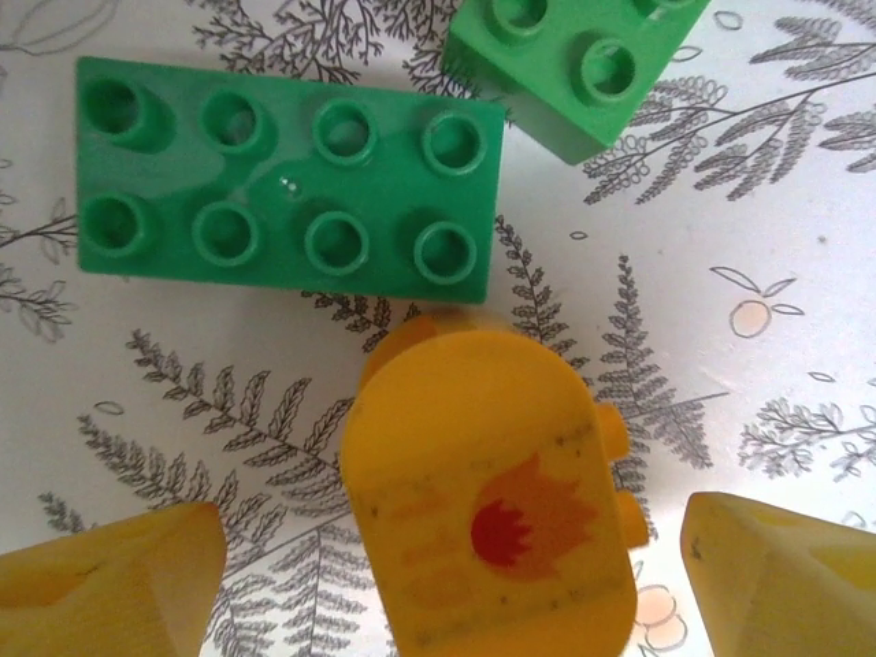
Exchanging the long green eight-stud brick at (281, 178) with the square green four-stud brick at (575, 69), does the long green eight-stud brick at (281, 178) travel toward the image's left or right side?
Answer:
right
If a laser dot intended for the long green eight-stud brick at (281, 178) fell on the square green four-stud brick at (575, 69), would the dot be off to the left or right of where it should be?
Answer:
right
